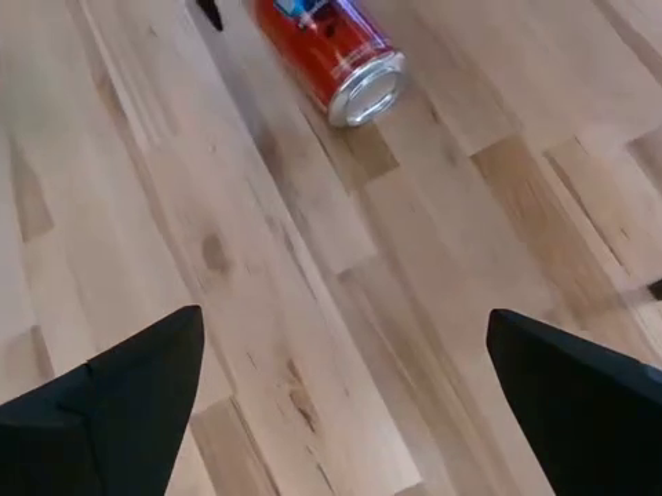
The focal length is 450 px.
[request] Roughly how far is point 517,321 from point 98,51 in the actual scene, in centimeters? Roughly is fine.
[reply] approximately 43 centimeters
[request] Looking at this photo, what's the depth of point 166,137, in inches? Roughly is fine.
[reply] approximately 14 inches
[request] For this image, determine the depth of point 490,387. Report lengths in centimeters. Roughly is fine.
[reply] approximately 29 centimeters
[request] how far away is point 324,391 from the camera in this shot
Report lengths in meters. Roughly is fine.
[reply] approximately 0.30 meters
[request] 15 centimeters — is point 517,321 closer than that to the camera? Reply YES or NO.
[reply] YES
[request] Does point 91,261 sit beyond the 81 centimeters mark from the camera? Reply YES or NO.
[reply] NO
